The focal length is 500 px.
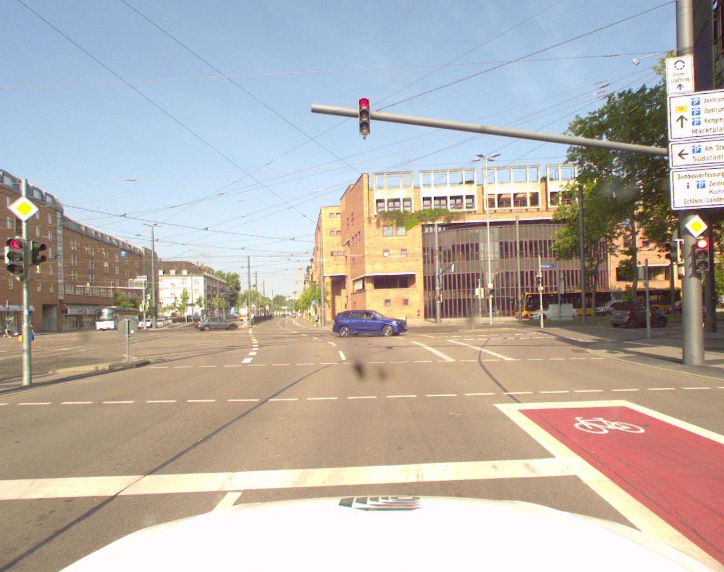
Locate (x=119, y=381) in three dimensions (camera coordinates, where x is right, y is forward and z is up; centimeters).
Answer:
(-548, 1133, -216)

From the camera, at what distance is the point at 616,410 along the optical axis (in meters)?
7.10

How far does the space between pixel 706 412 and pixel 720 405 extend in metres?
0.68

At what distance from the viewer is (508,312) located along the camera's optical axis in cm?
6382

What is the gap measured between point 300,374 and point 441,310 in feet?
181

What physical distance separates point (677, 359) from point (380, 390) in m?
9.47

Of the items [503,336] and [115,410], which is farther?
[503,336]

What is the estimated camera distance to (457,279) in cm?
6471

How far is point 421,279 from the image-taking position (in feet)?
219

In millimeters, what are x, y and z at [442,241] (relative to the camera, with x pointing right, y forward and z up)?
(10833, 65988, 5728)

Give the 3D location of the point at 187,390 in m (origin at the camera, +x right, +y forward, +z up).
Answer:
(-3.42, 9.81, -2.04)

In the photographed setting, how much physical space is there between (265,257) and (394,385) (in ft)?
90.0

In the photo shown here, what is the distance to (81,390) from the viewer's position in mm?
9974

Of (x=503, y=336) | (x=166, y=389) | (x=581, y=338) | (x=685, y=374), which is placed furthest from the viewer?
(x=503, y=336)

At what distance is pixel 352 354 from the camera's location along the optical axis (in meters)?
17.5

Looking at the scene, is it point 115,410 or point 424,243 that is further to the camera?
point 424,243

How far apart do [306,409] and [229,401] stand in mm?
1625

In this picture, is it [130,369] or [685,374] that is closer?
[685,374]

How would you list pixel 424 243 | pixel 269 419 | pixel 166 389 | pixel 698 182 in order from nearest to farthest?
1. pixel 269 419
2. pixel 166 389
3. pixel 698 182
4. pixel 424 243

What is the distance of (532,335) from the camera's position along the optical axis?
2577 centimetres

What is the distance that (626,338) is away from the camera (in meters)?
22.7

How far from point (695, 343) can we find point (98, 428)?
18733 millimetres

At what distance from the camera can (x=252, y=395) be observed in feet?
30.1
